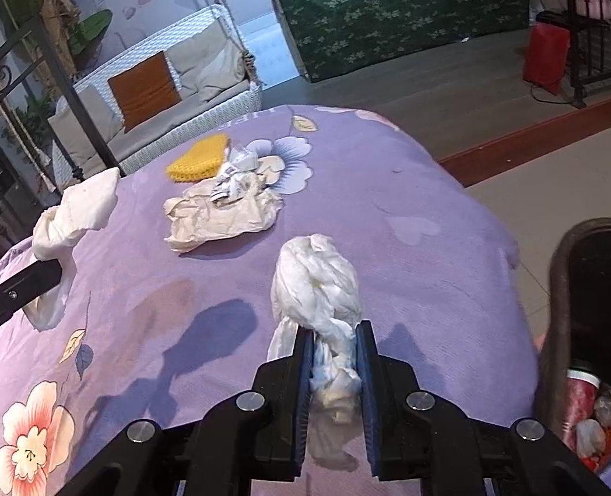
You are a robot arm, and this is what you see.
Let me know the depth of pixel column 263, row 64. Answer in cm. 246.7 centimetres
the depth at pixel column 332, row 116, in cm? 47.6 centimetres
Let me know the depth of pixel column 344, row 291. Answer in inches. 5.0 inches
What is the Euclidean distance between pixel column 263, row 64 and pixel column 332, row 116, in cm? 235.4 centimetres
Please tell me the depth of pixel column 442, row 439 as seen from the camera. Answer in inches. 2.4 inches
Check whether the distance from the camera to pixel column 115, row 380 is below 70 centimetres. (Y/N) Y
